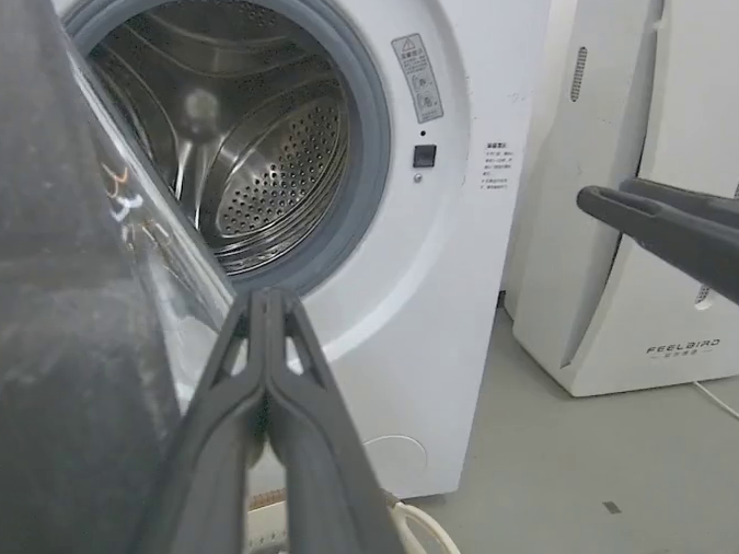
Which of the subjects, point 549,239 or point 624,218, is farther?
point 549,239

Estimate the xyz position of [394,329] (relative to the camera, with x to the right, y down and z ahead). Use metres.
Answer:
(0.025, 0.058, 0.600)

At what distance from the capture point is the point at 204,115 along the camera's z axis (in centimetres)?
80.3

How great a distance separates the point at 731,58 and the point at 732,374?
60.5 cm

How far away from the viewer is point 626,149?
0.821m

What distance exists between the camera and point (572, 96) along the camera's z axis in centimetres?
90.0

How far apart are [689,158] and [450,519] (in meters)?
0.590

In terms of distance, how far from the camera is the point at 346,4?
0.459m

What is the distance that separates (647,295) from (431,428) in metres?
0.448

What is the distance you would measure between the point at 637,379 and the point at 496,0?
0.769m

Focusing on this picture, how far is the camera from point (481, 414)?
939 mm

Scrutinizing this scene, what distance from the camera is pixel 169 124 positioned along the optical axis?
793 millimetres

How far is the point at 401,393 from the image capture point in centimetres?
64.4

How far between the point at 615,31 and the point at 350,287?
21.57 inches

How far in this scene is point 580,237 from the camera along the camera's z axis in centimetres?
92.2

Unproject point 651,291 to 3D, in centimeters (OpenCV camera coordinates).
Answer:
(43.4, 2.4, 90.8)

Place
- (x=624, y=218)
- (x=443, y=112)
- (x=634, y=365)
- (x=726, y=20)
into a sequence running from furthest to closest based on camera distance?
1. (x=634, y=365)
2. (x=726, y=20)
3. (x=443, y=112)
4. (x=624, y=218)

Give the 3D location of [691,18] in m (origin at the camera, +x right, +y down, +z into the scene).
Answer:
(0.393, -0.319, 0.708)

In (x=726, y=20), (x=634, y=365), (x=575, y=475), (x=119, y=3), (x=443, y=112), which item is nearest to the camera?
(x=119, y=3)

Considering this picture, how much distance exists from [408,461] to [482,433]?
0.781ft

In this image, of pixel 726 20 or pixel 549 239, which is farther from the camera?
pixel 549 239

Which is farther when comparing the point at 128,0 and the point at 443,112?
the point at 443,112

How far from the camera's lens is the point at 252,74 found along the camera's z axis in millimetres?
790
